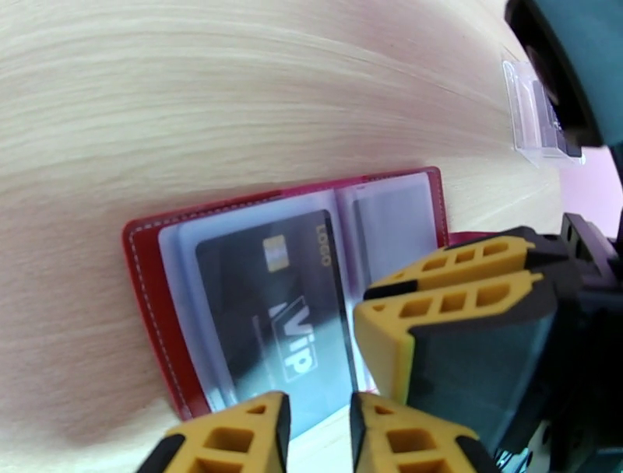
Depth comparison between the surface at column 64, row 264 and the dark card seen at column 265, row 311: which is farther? The dark card seen at column 265, row 311 lies farther out.
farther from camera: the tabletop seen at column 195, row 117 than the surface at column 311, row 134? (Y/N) N
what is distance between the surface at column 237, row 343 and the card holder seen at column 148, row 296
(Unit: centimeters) It comes to 3.3 centimeters.
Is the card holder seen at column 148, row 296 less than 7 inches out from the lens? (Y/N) Y
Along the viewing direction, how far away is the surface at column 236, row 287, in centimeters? About 10.2 centimeters.
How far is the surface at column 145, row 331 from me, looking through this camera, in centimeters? Somewhere near 9.3 centimeters.
